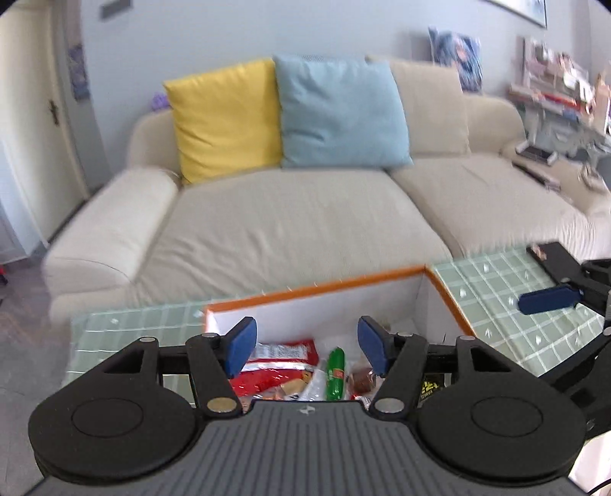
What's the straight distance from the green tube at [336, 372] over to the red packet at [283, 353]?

8.0 centimeters

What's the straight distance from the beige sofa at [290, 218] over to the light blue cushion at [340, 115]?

42.9 centimeters

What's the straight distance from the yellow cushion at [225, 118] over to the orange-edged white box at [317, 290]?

77.5 centimeters

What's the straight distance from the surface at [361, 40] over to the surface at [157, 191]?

107.5 centimeters

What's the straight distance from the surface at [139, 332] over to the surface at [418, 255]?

57.5 centimeters

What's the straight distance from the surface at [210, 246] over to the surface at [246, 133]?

48.5 centimeters

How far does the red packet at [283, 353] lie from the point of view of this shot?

37.1 centimeters

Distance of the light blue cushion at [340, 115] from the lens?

84.6 centimeters

